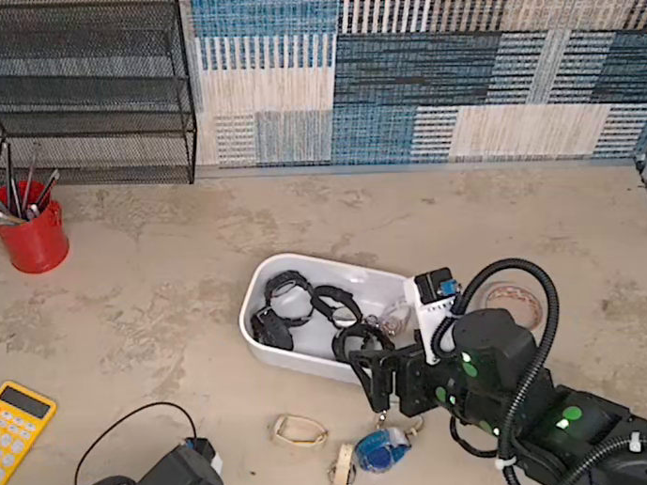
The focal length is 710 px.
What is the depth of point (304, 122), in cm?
120.5
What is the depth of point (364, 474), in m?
0.90
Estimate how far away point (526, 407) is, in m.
0.62
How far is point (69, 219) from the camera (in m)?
1.17
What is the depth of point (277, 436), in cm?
90.2
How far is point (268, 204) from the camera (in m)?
1.19
